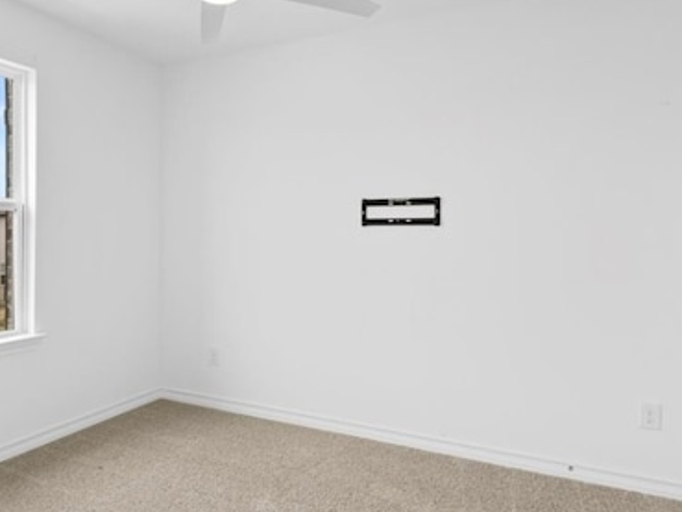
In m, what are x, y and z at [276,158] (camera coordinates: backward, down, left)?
(-3.85, -0.64, 0.43)

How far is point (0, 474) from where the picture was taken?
2.80 meters

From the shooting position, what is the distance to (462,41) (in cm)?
336

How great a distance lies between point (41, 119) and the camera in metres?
3.12

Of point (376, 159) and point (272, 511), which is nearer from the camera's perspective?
point (272, 511)

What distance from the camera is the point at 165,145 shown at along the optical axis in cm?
417

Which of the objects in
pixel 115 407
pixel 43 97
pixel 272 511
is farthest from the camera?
pixel 115 407

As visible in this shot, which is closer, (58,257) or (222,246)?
(58,257)

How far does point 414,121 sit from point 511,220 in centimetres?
76

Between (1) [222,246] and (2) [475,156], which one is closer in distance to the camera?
(2) [475,156]

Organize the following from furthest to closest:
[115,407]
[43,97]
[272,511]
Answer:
[115,407] → [43,97] → [272,511]

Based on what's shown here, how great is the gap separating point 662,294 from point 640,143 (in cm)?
71

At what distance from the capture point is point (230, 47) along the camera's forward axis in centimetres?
382

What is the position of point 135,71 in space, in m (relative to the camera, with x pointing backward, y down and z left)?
(-3.88, -1.28, 1.41)

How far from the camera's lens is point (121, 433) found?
347 centimetres

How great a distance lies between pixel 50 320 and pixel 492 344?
2457 mm

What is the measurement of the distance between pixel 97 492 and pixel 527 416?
2173mm

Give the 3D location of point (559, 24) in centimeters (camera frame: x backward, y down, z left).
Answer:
(-317, -118, -108)

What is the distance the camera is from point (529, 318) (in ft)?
10.8

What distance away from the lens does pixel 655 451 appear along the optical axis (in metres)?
3.10

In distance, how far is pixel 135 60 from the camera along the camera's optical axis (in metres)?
3.87

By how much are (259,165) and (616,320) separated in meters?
2.18

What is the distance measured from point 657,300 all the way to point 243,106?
2569 millimetres
